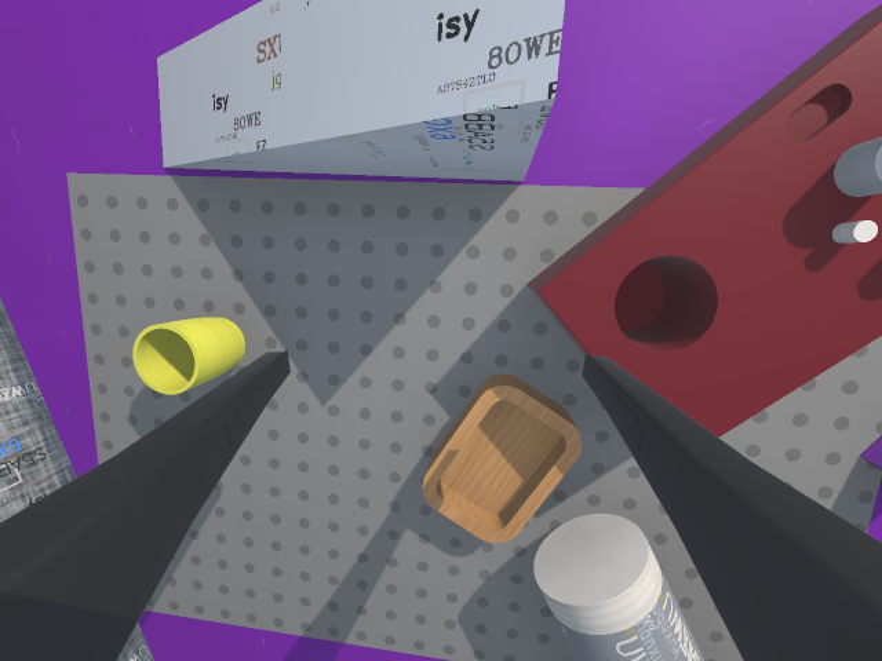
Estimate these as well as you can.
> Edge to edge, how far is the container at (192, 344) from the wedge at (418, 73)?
0.076 m
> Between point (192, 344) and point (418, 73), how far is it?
0.151 m
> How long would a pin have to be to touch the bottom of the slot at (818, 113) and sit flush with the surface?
0.004 m
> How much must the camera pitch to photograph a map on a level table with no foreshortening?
12 deg
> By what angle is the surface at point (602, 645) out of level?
18 deg
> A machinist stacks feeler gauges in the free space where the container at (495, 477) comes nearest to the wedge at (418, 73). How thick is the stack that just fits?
0.095 m
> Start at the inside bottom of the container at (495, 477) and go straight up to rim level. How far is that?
0.013 m
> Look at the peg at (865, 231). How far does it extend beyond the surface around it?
0.008 m
